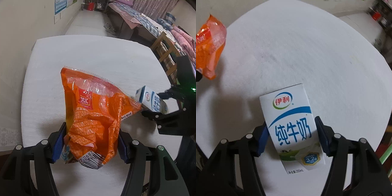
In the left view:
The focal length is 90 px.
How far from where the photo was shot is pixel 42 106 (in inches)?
6.77

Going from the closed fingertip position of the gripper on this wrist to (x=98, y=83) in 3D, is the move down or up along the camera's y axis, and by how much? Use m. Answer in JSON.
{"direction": "up", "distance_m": 0.058}

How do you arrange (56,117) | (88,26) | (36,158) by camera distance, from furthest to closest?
(88,26) > (56,117) > (36,158)

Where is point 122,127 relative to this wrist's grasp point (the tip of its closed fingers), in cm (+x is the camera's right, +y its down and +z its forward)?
(6.7, 2.6, 7.0)

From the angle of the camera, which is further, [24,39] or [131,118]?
[24,39]

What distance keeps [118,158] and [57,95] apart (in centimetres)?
19.4

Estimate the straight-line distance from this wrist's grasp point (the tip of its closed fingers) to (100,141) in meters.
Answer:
0.042

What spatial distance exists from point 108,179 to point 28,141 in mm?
191

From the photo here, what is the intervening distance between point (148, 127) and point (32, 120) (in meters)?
0.281

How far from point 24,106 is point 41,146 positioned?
0.153 m

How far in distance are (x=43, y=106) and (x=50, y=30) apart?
75.2 cm

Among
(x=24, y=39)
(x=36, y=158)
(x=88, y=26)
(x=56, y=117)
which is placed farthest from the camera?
(x=88, y=26)

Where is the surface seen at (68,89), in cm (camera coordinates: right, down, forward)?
(-3.3, -1.0, 10.1)

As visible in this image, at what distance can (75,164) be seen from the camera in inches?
5.73

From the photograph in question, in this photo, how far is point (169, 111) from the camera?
0.261m

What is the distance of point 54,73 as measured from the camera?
207 mm

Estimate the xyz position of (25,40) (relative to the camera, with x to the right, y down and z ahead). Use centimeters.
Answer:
(-35.5, -30.1, 29.5)

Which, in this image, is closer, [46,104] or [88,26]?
[46,104]

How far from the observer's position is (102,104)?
104mm

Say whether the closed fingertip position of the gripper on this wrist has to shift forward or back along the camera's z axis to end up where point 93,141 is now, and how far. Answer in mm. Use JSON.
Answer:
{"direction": "back", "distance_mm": 43}

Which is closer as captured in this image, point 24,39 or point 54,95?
point 54,95

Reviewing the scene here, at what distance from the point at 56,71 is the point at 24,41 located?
1.126ft

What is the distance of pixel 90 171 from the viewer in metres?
0.146

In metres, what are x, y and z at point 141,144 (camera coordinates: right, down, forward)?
(0.043, 0.043, 0.075)

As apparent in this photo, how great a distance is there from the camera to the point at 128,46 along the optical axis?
337mm

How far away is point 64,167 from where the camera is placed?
0.137 metres

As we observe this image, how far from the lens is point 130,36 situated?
29.17 inches
